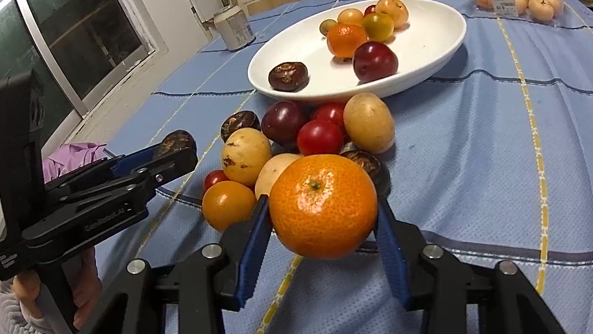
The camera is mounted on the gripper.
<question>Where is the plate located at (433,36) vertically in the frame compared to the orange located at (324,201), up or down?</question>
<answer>up</answer>
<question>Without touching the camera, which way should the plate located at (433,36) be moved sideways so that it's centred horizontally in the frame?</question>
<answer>left</answer>
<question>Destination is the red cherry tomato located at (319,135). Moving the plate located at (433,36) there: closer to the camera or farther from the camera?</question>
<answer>closer</answer>
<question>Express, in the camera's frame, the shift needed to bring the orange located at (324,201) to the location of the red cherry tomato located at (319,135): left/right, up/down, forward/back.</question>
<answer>0.1 in left, 1.0 in up, 2.8 in forward</answer>
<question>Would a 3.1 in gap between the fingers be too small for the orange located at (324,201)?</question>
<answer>nope</answer>
